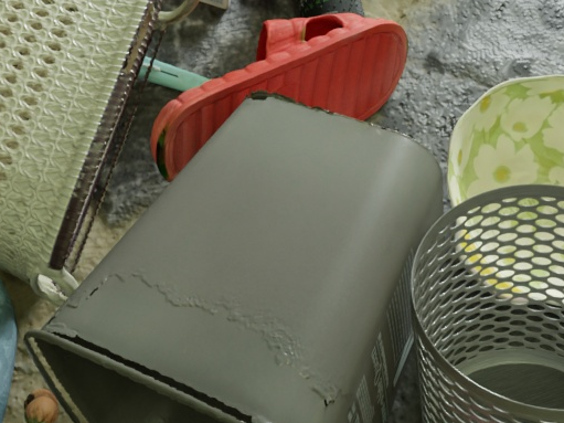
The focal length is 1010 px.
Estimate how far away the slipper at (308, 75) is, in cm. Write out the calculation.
Edges: (153, 122), (408, 46)
Real span across the view: about 20.3 cm
Span in the image = sqrt((408 - 153)^2 + (122 - 46)^2) = 266 px
Depth = focal length * real span / span in the image = 1010 * 20.3 / 266 = 77.1 cm
